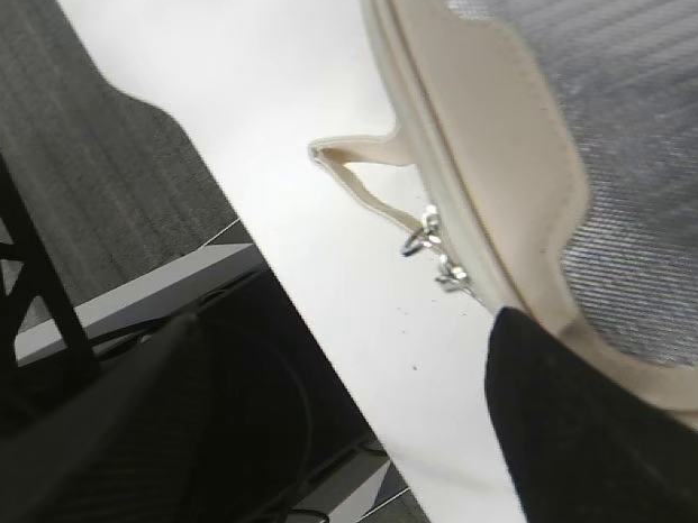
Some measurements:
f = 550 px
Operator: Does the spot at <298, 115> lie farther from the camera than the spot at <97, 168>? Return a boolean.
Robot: false
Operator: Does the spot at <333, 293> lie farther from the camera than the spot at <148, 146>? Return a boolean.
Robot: false
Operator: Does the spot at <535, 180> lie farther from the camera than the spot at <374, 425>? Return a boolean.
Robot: false
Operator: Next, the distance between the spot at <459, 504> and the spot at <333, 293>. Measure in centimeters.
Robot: 11.8 cm
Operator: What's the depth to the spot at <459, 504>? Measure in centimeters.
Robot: 26.9 cm
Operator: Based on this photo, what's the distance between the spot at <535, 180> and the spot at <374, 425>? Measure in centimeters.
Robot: 18.9 cm
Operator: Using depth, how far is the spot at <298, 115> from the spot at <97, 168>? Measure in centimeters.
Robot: 114.2 cm
